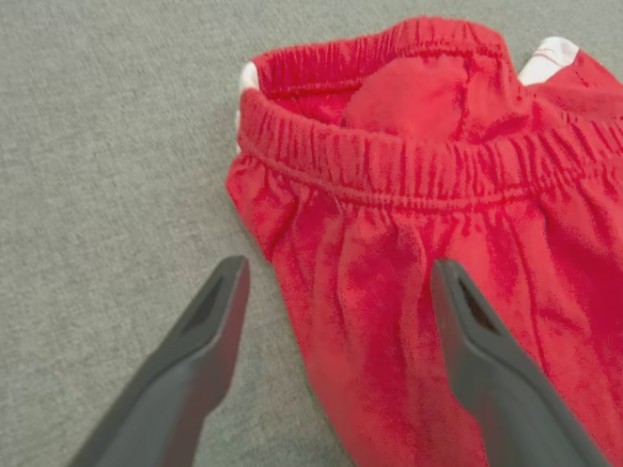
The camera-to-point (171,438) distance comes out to 6.7 cm.
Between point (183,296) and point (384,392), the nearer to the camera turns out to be point (384,392).
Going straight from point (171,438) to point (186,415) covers 0.6 cm.
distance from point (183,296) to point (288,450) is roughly 5.7 cm
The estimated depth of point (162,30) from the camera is 20.5 cm.
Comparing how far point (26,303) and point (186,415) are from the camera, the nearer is point (186,415).
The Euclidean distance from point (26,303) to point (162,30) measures 13.1 cm.
